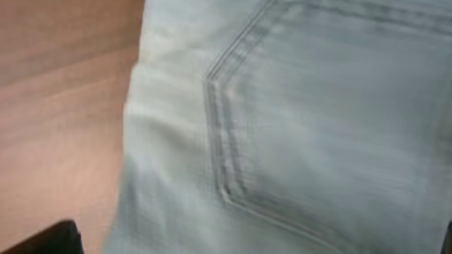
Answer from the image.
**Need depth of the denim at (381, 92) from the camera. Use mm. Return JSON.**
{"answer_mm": 194}

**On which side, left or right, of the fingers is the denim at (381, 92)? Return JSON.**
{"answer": "right"}

